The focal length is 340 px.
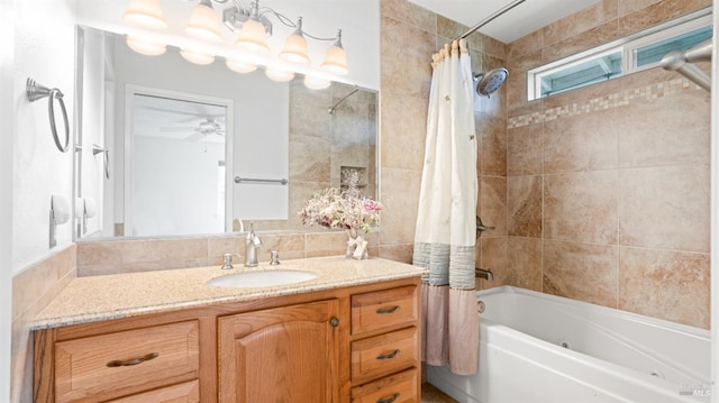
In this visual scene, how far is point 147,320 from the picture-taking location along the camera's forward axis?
1041 millimetres

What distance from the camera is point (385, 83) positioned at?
2.17 m

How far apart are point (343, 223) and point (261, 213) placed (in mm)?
439

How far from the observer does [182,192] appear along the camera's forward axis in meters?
1.62

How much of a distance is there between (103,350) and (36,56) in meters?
0.86

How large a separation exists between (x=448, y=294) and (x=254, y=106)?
1.53 m

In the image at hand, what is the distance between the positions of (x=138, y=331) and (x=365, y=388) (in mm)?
896

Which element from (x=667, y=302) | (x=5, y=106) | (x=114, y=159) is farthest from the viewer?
(x=667, y=302)

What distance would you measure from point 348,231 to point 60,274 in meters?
1.26

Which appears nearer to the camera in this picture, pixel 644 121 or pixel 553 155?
pixel 644 121

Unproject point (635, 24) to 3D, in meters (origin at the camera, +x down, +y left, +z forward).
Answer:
(-1.07, -1.67, 2.07)

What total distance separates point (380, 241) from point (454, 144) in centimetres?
73

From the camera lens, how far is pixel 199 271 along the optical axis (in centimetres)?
153

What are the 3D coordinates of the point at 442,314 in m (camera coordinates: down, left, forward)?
(0.67, -0.49, 2.03)

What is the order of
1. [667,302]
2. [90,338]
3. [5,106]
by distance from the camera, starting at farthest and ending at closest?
[667,302], [90,338], [5,106]

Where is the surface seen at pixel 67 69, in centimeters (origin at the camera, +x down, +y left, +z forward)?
(-49, 109, 127)

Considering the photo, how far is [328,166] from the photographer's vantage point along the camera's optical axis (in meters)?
2.00

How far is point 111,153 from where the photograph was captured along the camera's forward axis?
150cm

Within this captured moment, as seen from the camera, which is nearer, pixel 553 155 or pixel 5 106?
pixel 5 106

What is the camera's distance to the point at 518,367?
5.73 feet

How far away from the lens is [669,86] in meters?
1.93

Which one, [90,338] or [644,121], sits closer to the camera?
[90,338]

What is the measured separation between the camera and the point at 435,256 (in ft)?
6.68
